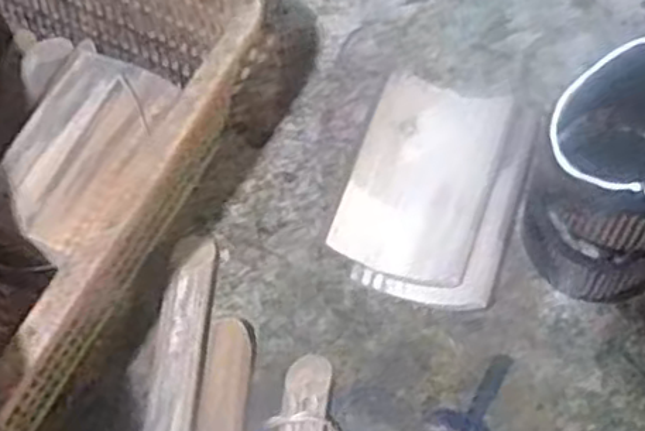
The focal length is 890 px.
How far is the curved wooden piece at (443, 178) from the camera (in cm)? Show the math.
Opposite edges: (458, 91), (397, 297)
Actual size ≈ 11.5 cm
Size in the image = √((458 - 397)² + (297 - 91)²) = 215 px
Distance = focal length × actual size / size in the image = 890 × 11.5 / 215 = 47.6 cm
